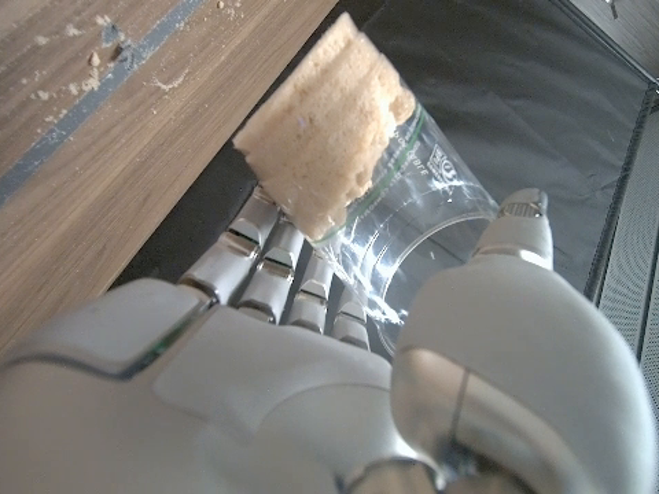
Prompt: Is the spot at 102,18 further away from the camera than the spot at 470,63? True or false?
Response: False

Prompt: what is distance of the spot at 103,195 to the camera
Answer in millimetres.
Response: Approx. 338 mm

Prompt: If I drew a straight line from the spot at 154,199 to the spot at 103,195, how long would it be (millimetres)?
Response: Approx. 107 mm

Prompt: Which is nearer to us in this shot, the spot at 37,47 or the spot at 154,199?
Response: The spot at 37,47

Prompt: Which one is more distant from the lens: the spot at 139,169 or the spot at 434,88?
Response: The spot at 434,88

Prompt: how far apart the spot at 470,63 and the spot at 434,88
Answer in millimetres.
Response: Approx. 134 mm

